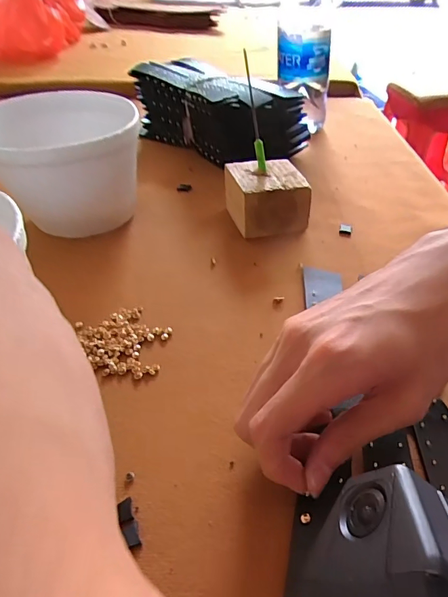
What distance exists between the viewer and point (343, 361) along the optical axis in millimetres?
156

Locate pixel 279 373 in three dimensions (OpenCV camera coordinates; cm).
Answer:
(2.4, 3.3, 17.7)

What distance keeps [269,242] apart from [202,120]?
19.6cm

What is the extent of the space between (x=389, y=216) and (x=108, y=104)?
0.909 ft

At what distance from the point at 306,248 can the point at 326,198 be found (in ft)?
0.290

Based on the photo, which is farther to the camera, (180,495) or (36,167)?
(36,167)

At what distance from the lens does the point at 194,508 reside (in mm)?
186

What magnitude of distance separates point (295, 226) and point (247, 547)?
280 millimetres

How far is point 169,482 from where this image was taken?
199 mm

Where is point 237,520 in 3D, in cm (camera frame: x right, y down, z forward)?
(0.6, 10.4, 17.9)

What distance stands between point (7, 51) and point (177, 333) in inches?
29.75

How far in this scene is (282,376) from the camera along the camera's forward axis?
17.5 cm

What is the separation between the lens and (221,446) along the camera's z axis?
0.212 m

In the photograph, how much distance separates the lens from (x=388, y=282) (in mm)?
189

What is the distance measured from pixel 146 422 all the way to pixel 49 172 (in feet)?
0.685

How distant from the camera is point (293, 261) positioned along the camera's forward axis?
1.137 ft

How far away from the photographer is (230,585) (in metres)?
0.158

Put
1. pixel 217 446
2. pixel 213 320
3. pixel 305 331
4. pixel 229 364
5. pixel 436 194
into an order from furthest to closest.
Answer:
1. pixel 436 194
2. pixel 213 320
3. pixel 229 364
4. pixel 217 446
5. pixel 305 331

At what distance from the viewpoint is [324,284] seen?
313mm

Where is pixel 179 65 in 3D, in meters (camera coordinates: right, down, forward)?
(-0.051, -0.282, 0.570)

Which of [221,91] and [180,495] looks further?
[221,91]

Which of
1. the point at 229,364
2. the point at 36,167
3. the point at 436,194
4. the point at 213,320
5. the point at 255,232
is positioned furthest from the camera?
the point at 436,194
